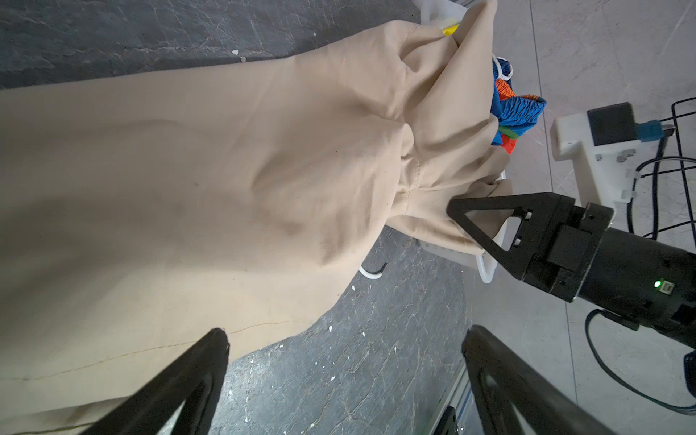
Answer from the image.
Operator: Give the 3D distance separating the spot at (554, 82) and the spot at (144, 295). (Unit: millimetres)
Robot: roughly 675 mm
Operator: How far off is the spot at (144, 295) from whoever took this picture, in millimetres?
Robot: roughly 133 mm
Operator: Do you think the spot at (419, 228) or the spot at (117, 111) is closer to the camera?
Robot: the spot at (117, 111)
